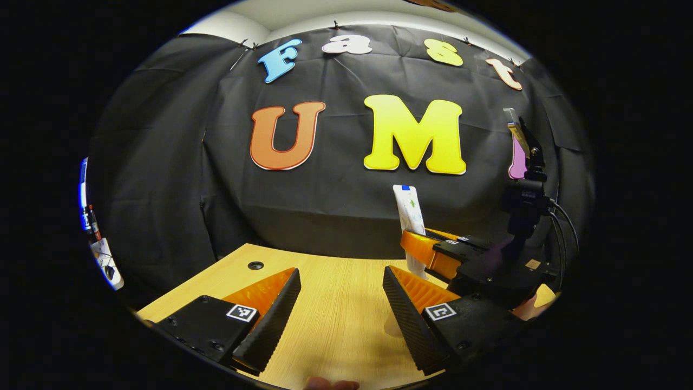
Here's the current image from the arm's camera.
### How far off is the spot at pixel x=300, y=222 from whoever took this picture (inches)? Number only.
24.0

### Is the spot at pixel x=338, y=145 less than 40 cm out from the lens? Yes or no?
no

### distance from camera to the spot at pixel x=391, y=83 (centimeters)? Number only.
48.8

